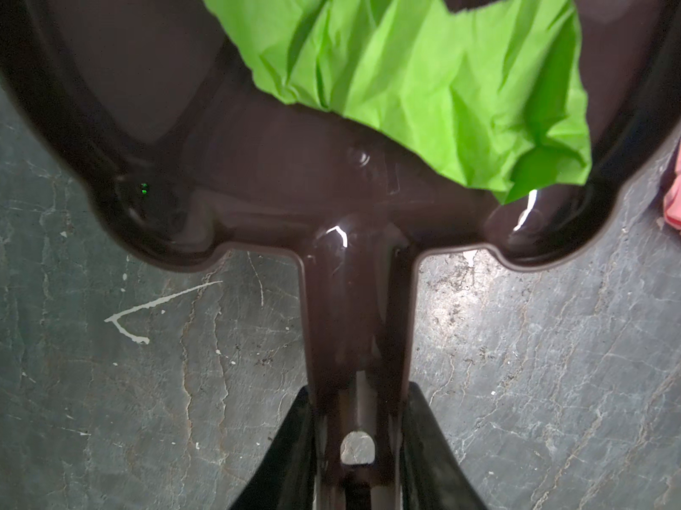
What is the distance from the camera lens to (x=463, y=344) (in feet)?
0.495

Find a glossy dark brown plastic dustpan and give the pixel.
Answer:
(286, 145)

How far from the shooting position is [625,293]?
0.136 m

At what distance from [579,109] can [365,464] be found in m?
0.082

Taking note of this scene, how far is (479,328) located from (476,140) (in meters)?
0.115

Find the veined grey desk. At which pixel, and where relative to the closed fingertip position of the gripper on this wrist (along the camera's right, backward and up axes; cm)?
(106,398), offset (-14.1, -8.3, -3.1)

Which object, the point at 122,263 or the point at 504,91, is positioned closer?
the point at 504,91

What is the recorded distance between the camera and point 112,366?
0.173 meters

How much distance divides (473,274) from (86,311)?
8.13 inches

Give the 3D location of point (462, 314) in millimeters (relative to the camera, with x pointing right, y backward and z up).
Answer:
(64, -147, -29)

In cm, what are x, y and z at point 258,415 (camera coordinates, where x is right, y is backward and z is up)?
(-4.7, -17.4, -8.7)

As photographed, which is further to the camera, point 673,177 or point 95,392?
point 95,392

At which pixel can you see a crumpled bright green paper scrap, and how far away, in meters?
[428, 79], 0.056 meters

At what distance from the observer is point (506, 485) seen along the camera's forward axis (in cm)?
17.3

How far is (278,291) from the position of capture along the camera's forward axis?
0.152 metres

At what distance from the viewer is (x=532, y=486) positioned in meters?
0.171

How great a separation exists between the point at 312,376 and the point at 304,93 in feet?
0.217

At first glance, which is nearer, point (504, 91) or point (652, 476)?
point (504, 91)

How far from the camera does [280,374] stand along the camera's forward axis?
0.165m

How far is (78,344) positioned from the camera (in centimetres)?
17.1
